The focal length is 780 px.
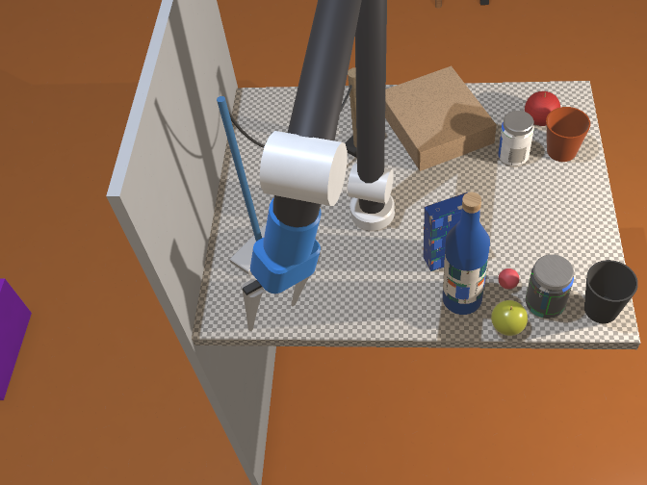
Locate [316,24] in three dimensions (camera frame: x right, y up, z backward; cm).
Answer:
(-0.8, 25.6, -91.9)

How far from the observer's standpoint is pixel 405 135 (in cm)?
168.7

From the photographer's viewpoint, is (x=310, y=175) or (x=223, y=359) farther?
(x=223, y=359)

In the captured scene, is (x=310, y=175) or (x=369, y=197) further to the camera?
(x=369, y=197)

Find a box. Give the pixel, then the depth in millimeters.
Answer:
(437, 118), 1691 millimeters

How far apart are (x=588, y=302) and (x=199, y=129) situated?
81.3 centimetres

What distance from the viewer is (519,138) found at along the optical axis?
1.597 m

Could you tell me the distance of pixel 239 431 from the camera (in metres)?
1.912

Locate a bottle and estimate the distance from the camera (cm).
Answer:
(466, 259), 132.3 cm

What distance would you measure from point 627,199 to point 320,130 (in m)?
2.082

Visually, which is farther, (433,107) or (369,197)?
(433,107)

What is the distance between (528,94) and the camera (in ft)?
5.875

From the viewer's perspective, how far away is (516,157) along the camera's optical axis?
64.66 inches

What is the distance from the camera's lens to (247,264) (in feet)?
5.144

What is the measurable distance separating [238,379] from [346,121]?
67.0 cm

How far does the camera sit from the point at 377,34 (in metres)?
1.286

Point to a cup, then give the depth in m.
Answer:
(565,126), 1.670 m

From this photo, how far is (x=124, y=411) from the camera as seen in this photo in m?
2.359

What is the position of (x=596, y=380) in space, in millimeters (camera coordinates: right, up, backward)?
(798, -404, -2274)

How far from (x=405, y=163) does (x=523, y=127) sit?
263 millimetres
